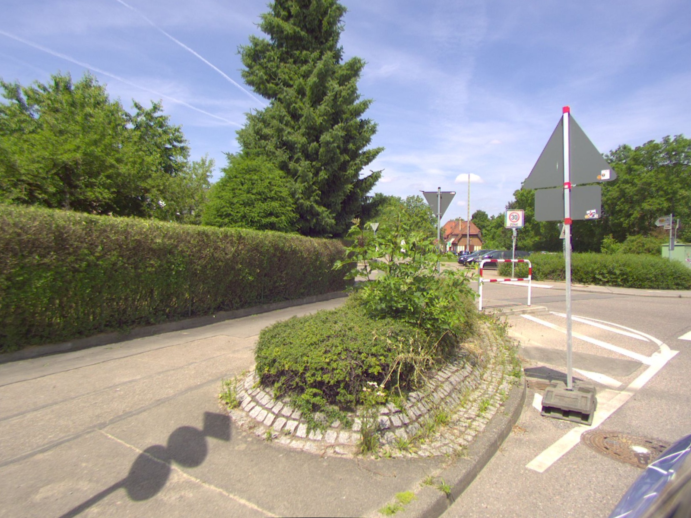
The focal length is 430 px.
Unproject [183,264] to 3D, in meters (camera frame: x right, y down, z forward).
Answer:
(-2.61, 0.09, 6.73)

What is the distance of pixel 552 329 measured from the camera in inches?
359

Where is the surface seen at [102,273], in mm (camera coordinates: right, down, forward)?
(-3304, 189, 5608)

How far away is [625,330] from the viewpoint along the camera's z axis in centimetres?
904

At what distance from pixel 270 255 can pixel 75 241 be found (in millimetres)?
4233

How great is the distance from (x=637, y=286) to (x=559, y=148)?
61.3 ft

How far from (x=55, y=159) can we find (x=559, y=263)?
828 inches

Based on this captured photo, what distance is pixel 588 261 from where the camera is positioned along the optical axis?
20.6m

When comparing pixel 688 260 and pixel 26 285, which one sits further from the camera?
pixel 688 260

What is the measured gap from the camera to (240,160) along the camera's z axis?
10.4 metres

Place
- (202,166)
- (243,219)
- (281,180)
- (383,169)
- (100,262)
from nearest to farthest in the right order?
(100,262) → (243,219) → (281,180) → (383,169) → (202,166)

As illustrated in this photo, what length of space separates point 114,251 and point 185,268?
1266 mm

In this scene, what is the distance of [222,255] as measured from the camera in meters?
7.68

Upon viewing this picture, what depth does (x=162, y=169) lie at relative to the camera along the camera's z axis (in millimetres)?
16256

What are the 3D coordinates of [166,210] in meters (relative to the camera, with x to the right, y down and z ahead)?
(-7.45, -1.93, 17.27)

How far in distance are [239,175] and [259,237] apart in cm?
231

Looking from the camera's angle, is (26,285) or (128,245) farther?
(128,245)

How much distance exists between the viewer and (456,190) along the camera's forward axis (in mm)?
11246

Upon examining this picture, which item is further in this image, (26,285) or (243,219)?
(243,219)

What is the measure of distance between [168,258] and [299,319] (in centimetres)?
272

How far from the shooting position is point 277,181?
10.3m

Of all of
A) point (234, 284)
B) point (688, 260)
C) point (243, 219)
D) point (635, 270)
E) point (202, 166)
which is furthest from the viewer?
point (688, 260)

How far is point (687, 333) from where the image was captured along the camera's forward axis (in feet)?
29.3
